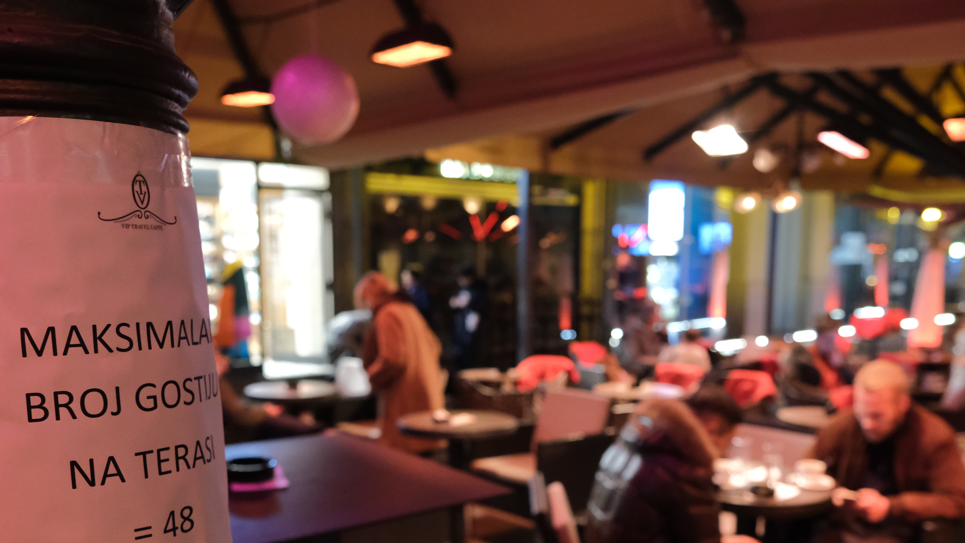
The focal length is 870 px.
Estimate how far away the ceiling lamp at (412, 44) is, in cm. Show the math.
Edges: (371, 57), (450, 37)
Physical size ≈ 37.7 cm
Size in the image = √((450 − 371)² + (57 − 37)²) = 81 px
Distance from the camera = focal length × physical size / size in the image = 870 × 37.7 / 81 = 404.9 cm
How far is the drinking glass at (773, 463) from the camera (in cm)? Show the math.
Edges: (767, 442), (774, 489)
Physical size ≈ 17.7 cm
Size in the image = √((774 − 767)² + (489 − 442)²) = 48 px
Distance from the camera = focal length × physical size / size in the image = 870 × 17.7 / 48 = 320.8 cm
